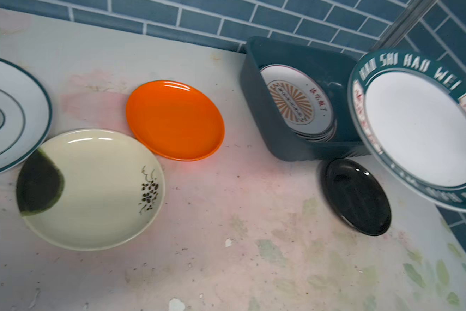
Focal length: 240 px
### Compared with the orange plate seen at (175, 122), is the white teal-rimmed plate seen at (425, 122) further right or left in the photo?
right

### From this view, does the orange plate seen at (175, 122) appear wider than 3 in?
Yes

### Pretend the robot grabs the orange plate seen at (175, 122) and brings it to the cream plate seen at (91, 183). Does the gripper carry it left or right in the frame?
left

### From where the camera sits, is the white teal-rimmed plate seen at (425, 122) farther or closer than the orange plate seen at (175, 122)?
closer

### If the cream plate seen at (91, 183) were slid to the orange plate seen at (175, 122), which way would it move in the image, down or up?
up

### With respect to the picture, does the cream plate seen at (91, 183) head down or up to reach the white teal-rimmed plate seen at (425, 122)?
up

